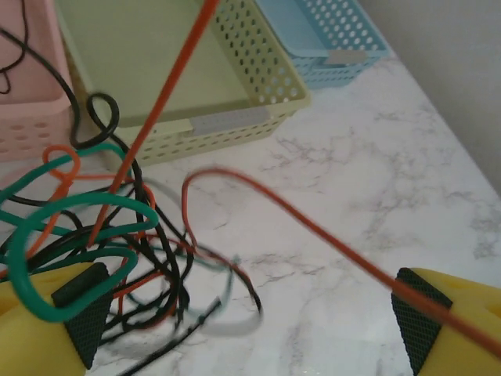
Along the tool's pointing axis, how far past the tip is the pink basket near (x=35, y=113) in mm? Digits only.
126
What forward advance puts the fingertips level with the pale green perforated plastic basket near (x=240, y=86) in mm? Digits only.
342
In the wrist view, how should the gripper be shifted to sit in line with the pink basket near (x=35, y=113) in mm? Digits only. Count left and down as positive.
+144, -18
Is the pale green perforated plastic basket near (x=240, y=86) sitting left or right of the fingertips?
left
